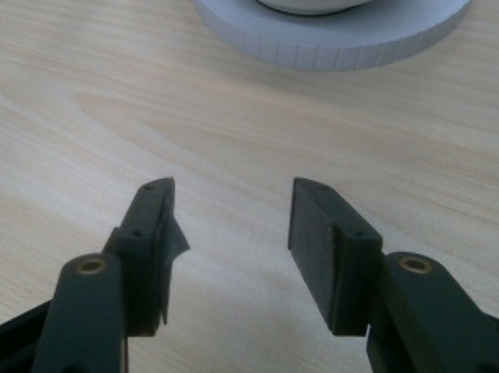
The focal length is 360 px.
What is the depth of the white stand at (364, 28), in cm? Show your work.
Real span ≈ 13.0 cm
Edges: (210, 28), (454, 28)
Apparent span = 454 − 210 = 244 px
Distance = focal length × real span / apparent span = 360 × 13.0 / 244 = 19.2 cm
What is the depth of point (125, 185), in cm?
16.8
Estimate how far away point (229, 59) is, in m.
0.199
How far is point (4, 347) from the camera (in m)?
0.061
